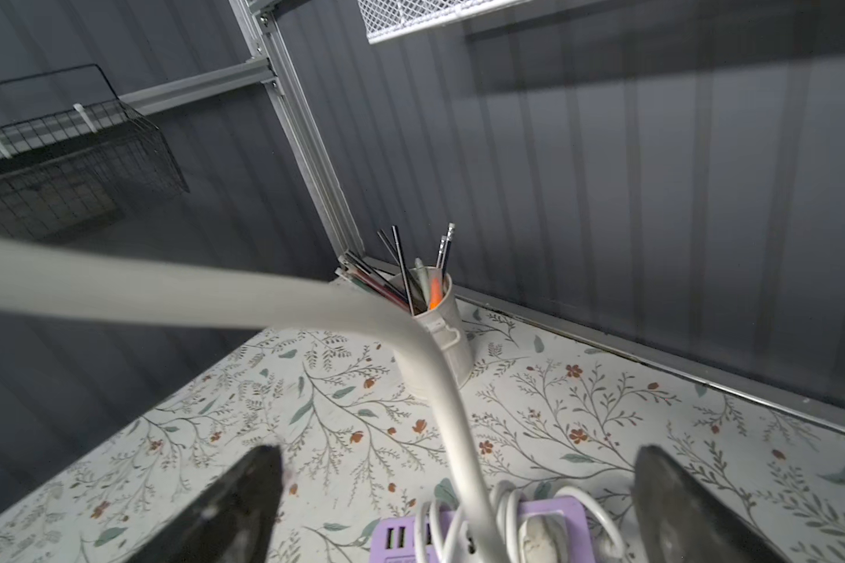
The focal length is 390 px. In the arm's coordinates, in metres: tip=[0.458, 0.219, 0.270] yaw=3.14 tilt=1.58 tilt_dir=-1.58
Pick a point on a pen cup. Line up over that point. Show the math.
Pen cup: pixel (441, 320)
Going straight down, the gripper lands: below the image
Error right in the image: about -0.055 m
Error up in the image: about 0.268 m
Image right, in the arm's axes = (cos(yaw), sin(yaw)) = (cos(3.14), sin(3.14)) = (-1.000, 0.002)
Image up, in the arm's axes = (-sin(yaw), cos(yaw)) = (-0.002, -1.000)
Move = error right * image right + error up * image up = -0.055 * (-1.000, 0.002) + 0.268 * (-0.002, -1.000) = (0.054, -0.268) m
Goal = tip + move = (0.458, 0.219) + (0.054, -0.268) = (0.512, -0.049) m
Distance to move = sqrt(0.054^2 + (-0.268)^2) = 0.273 m
Lined up before moving (within 0.02 m)? 0.273 >= 0.02, so no
